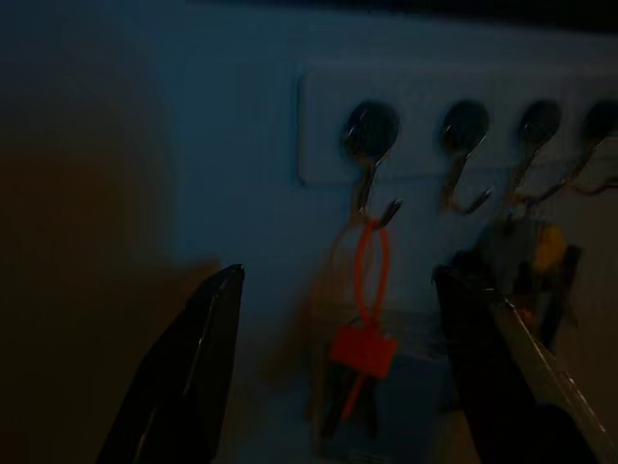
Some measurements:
Question: Taking 200 mm as the threshold, is the surface at 323,209 beyond it from the camera?
Answer: No

Question: Where in the image can you see the orange tag? If it isn't there, say "absent".
Answer: 363,349

